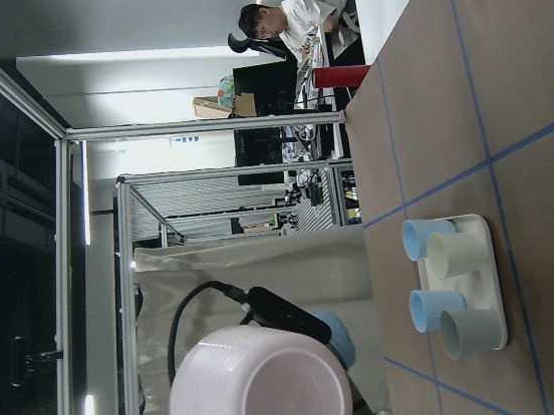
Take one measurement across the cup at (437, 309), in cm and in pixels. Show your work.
Real size ≈ 6.7 cm
Edge pixels: (437, 291), (437, 329)
Size in the image = 329 − 291 = 38 px
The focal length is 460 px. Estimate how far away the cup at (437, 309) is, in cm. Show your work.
Depth = focal length × real size ÷ size in the image = 460 × 6.7 ÷ 38 = 81.1 cm
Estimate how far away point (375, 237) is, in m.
1.38
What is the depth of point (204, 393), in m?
0.28
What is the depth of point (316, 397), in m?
0.28
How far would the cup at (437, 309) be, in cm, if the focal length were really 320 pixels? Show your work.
Depth = focal length × real size ÷ size in the image = 320 × 6.7 ÷ 38 = 56.4 cm
